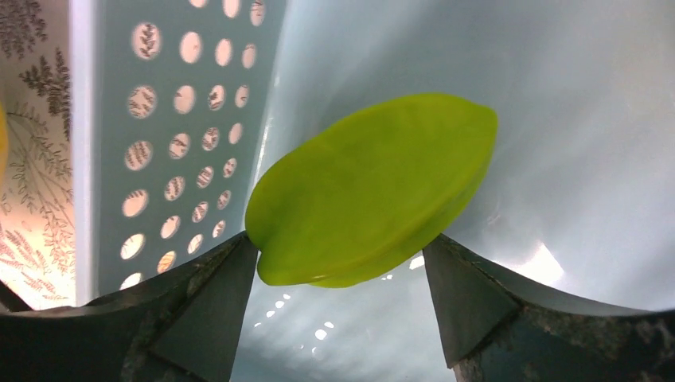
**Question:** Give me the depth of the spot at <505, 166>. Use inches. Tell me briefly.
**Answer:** The spot at <505, 166> is at a depth of 5.4 inches.

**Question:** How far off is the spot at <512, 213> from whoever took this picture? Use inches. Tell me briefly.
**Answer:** The spot at <512, 213> sits 5.6 inches from the camera.

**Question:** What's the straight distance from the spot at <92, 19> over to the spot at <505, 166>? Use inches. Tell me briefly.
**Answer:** Taking depth into account, the spot at <92, 19> and the spot at <505, 166> are 5.4 inches apart.

